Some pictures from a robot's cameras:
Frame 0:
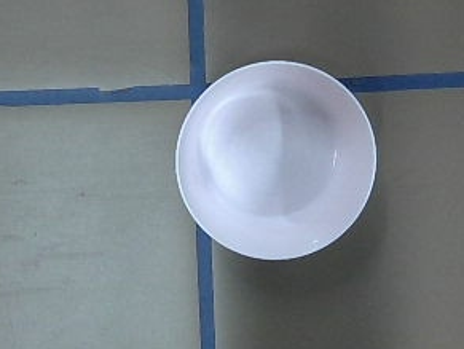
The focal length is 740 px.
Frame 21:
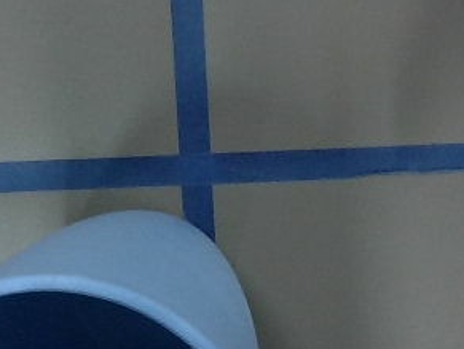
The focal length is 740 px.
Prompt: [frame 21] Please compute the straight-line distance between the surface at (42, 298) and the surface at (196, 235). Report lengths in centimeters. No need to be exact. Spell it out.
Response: Five centimetres

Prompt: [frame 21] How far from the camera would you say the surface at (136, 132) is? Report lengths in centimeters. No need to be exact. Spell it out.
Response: Twenty-three centimetres

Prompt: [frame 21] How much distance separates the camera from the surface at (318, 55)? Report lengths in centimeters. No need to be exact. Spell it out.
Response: Twenty-two centimetres

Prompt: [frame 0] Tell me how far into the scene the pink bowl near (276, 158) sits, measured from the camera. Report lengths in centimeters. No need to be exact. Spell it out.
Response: Forty-eight centimetres

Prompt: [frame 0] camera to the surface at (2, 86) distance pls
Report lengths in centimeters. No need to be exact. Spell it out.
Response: Forty-seven centimetres

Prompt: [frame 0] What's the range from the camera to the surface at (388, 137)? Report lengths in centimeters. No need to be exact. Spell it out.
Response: Forty-eight centimetres

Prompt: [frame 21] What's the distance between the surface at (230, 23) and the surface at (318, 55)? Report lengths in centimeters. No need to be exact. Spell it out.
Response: Three centimetres

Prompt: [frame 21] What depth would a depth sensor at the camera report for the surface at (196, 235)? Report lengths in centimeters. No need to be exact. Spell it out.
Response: Twenty-two centimetres

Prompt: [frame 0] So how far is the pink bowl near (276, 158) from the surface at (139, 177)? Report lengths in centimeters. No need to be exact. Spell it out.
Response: Nine centimetres

